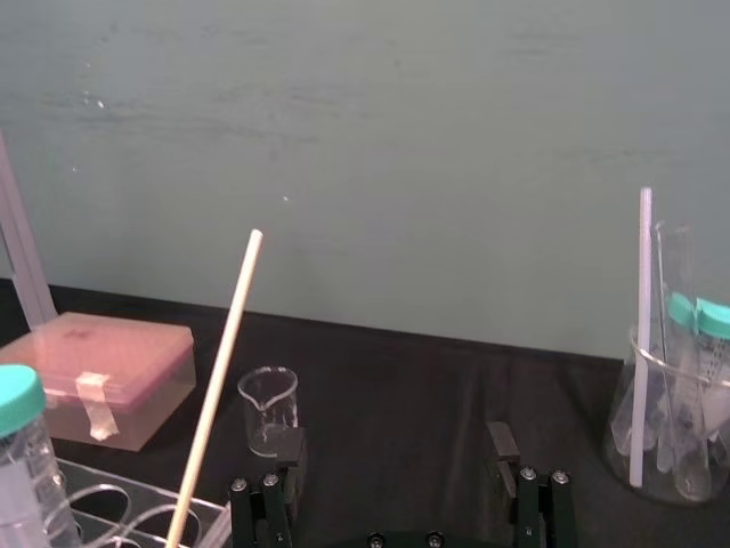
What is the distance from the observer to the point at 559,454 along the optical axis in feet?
1.045

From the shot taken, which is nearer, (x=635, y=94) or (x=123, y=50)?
(x=635, y=94)

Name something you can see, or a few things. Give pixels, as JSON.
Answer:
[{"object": "thermometer", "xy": [218, 389]}]

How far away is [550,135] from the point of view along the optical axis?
0.625 meters

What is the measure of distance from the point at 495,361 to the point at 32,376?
353 mm

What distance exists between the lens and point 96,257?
2.847 ft

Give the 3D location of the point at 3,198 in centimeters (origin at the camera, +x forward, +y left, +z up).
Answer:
(40.6, 33.4, 7.6)

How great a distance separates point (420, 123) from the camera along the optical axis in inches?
25.75

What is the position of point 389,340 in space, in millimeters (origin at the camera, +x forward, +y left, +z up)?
(452, -20, -60)

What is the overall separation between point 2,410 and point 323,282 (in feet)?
2.056

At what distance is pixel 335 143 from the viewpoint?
690 millimetres

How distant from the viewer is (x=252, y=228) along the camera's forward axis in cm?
77.3

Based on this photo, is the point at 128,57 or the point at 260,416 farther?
the point at 128,57

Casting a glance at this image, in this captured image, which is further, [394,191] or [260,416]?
[394,191]

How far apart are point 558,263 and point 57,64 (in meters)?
0.866

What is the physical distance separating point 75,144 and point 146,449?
0.689 metres

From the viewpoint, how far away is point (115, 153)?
2.530ft

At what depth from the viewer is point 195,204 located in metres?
0.780
